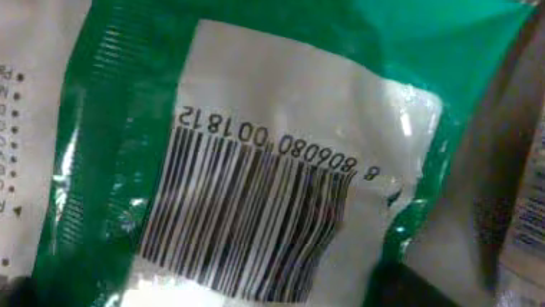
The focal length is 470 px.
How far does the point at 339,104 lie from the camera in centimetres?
8.3

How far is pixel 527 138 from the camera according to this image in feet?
0.30

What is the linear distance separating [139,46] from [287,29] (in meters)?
0.03

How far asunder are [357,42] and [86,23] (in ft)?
0.16

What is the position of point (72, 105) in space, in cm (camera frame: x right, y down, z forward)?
(-3.7, -0.9, 8.2)

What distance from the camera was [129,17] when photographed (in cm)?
7.9

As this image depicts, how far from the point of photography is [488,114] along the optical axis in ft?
0.29

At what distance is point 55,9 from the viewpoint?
8.0 centimetres

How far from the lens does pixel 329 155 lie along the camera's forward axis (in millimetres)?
83

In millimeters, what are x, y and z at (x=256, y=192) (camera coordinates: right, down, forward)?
(-3, 7, 83)

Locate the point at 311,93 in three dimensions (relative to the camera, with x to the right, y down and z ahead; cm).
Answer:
(0.6, -1.0, 8.1)

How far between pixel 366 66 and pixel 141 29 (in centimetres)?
4.0

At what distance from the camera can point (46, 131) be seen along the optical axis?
0.08 meters

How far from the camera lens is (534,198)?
0.08 meters

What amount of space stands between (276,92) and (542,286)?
52mm

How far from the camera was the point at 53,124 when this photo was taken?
82 mm

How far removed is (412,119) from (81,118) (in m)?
0.06
